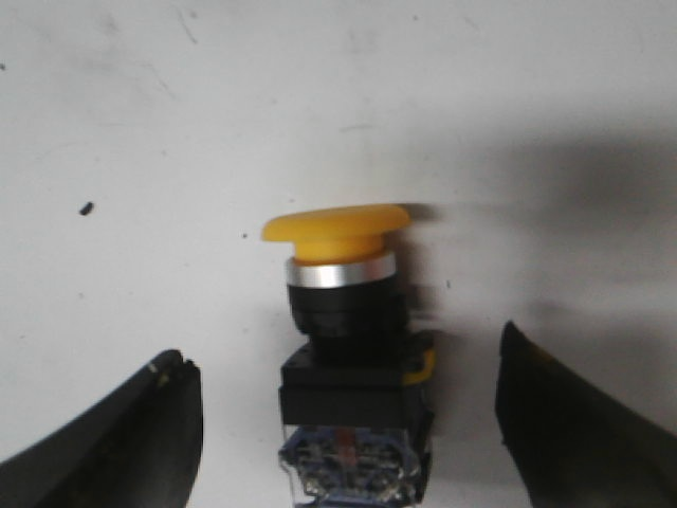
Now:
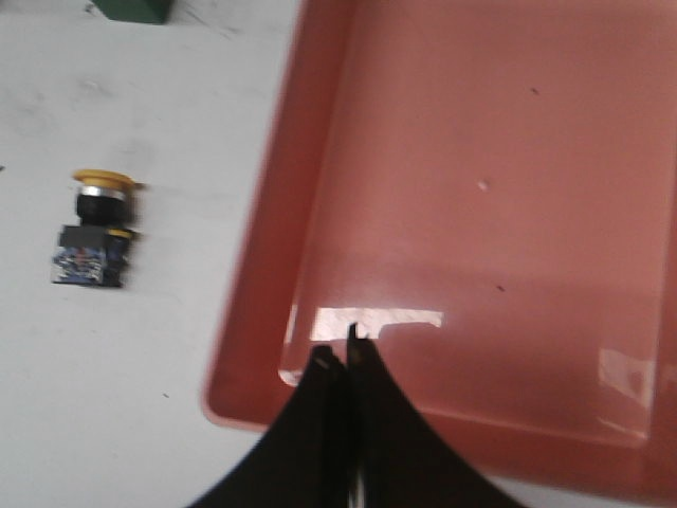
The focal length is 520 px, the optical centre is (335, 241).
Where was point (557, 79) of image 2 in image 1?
out of view
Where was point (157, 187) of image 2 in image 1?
[454, 209]
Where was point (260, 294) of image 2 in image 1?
out of view
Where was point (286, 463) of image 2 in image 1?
on the gripper
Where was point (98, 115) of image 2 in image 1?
[265, 44]
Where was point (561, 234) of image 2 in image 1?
out of view
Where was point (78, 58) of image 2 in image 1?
out of view
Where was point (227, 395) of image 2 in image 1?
out of view
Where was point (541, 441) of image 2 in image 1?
out of view
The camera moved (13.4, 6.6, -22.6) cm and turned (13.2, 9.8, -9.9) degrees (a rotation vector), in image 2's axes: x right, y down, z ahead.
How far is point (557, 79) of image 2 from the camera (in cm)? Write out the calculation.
Match in image 1: out of view, so can't triangulate
Estimated depth ≈ 34.4 cm
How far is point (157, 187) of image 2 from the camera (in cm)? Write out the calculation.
Match in image 1: (454, 209)
Lens distortion: small
With the camera's turn undone = (454, 209) rotated by (-13.2, -9.8, 9.9) degrees = (358, 342)
Parallax in x = 358 − 157 = 201 px
Pixels from centre = 358 − 335 = 23 px
Depth = (focal length × move right − pixels from centre × move ahead) / parallax = (520 × 13.4 − 23 × (-22.6)) / 201 = (6968 − (-519.8)) / 201 = 7487.8 / 201 = 37.3 cm
